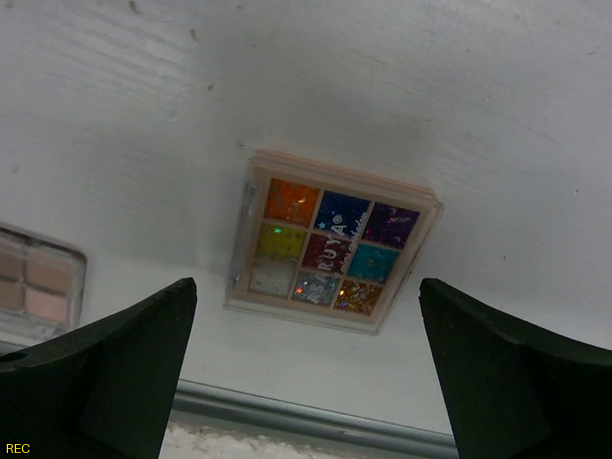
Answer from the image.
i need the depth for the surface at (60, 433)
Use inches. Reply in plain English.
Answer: 2.8 inches, roughly.
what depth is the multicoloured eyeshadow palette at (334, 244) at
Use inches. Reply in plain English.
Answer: It's 5.8 inches away.
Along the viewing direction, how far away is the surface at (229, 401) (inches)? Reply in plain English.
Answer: Around 8.4 inches.
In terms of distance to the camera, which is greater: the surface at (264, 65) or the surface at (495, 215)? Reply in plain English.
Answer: The surface at (495, 215), by depth.
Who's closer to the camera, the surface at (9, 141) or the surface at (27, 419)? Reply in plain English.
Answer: Closer: the surface at (27, 419)
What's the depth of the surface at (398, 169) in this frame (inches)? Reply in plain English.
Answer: Depth: 5.3 inches.
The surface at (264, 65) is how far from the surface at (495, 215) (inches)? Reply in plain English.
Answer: My estimate is 4.0 inches.
